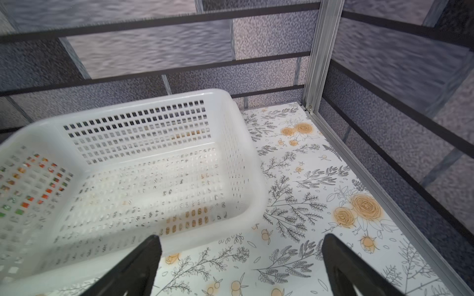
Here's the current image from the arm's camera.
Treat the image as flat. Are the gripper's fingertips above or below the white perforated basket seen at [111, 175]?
In the image, the gripper's fingertips are below the white perforated basket seen at [111, 175].

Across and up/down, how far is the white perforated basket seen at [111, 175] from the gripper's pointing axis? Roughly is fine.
The in-plane displacement from the gripper axis to the white perforated basket seen at [111, 175] amounts to 25 cm to the left and 10 cm down.

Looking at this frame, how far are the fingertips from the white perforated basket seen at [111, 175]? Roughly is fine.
About 34 cm from the white perforated basket seen at [111, 175].

